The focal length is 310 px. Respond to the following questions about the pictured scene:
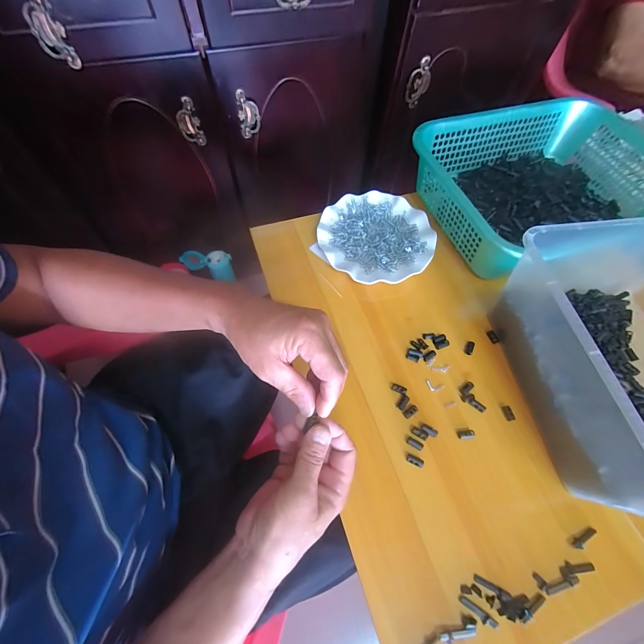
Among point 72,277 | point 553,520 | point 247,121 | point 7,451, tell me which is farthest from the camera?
point 247,121

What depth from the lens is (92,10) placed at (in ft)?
1.414

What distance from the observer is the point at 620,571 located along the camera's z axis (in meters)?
0.312

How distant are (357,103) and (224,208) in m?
0.393

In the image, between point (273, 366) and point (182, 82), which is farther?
point (182, 82)

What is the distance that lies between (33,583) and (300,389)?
214 mm

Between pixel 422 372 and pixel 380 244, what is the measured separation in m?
0.212

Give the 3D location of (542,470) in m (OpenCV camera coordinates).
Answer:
(0.253, 0.171, 0.354)

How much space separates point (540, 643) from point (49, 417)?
0.489 metres

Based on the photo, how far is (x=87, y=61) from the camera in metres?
0.472

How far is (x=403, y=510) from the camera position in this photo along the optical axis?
33.4cm

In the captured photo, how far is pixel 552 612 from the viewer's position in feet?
0.968

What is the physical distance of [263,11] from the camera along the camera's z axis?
0.486 metres

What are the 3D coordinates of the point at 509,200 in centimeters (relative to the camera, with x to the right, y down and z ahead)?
(31.7, -20.4, 52.0)

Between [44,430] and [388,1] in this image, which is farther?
[388,1]

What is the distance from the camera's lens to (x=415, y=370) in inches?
16.07

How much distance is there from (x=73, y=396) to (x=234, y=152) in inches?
23.78

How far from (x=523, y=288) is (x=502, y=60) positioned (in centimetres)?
58.1

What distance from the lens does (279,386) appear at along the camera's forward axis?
10.60 inches

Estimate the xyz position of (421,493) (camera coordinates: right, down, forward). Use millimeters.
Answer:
(110, 190, 340)

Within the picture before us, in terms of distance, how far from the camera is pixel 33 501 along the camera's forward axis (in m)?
0.231

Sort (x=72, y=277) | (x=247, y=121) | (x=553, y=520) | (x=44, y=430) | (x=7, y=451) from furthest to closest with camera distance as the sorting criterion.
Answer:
(x=247, y=121), (x=553, y=520), (x=72, y=277), (x=44, y=430), (x=7, y=451)

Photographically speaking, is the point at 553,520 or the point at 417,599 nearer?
the point at 417,599
